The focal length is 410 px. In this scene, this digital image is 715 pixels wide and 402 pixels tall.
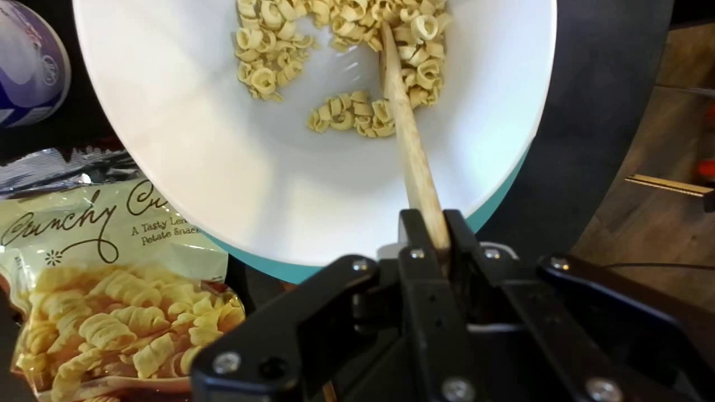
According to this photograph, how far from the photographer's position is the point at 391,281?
0.122 metres

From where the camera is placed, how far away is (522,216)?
47.0cm

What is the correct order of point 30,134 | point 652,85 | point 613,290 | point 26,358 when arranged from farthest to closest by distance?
point 652,85 → point 30,134 → point 26,358 → point 613,290

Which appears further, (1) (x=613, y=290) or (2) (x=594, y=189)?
(2) (x=594, y=189)

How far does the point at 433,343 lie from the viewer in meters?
0.084

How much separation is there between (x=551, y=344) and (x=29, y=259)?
39.5 cm

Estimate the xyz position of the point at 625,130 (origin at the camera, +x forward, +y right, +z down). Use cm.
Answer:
(45.9, 29.7, -8.0)

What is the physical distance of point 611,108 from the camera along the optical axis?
0.450 metres

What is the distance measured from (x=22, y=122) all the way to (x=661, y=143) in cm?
162.5

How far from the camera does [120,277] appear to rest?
36.7 centimetres

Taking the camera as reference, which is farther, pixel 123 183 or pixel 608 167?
pixel 608 167

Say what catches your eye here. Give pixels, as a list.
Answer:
- curls (263,79)
- bowl (223,207)

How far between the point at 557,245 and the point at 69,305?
49.9 cm

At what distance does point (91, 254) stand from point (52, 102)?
0.137m

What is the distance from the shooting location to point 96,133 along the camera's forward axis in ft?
1.264

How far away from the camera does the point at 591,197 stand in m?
0.475

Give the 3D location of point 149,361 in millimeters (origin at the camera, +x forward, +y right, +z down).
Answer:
(405, -208, 158)

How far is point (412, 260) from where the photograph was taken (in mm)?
122
